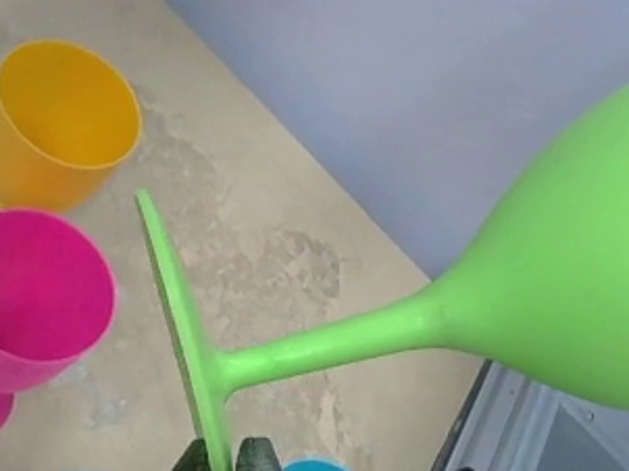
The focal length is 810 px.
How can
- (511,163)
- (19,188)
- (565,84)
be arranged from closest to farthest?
(19,188) → (565,84) → (511,163)

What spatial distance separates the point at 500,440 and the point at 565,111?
1.004 feet

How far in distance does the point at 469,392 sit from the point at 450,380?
0.081 ft

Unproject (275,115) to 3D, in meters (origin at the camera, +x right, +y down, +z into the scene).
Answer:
(-0.039, -0.118, 0.826)

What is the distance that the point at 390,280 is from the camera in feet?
2.588

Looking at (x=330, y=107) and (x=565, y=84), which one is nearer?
(x=565, y=84)

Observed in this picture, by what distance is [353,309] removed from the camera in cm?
74.0

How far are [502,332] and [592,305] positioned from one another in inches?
0.69

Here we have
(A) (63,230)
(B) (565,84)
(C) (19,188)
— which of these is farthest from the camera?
(B) (565,84)

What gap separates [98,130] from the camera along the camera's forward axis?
1.648ft

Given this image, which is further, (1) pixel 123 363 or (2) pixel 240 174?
(2) pixel 240 174

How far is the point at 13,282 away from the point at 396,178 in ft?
1.465

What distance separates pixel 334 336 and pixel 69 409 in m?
0.433

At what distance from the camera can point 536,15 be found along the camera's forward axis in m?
0.674

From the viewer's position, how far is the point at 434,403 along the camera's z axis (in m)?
0.748

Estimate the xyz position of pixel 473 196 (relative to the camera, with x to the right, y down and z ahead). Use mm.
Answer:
(150, -35, 782)

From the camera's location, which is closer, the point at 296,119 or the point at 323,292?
the point at 323,292

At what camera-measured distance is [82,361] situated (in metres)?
0.562

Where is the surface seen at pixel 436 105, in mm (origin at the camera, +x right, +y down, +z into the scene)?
(109, -115, 750)

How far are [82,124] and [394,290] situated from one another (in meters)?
0.374

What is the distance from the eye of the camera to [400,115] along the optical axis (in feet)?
2.526

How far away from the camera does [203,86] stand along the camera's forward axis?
759 millimetres

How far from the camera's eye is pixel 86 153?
1.684 feet
